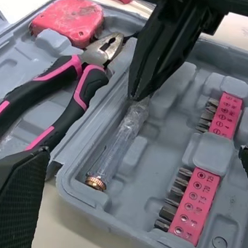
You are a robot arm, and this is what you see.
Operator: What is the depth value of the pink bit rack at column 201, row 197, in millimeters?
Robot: I'd say 160 millimeters.
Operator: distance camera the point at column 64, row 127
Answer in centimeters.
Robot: 19 centimeters.
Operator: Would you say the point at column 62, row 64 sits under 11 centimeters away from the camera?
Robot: no
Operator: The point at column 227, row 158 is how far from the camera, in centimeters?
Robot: Its depth is about 17 centimeters.
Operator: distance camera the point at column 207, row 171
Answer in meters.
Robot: Estimated at 0.17 meters.
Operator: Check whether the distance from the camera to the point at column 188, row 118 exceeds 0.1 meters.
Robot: yes
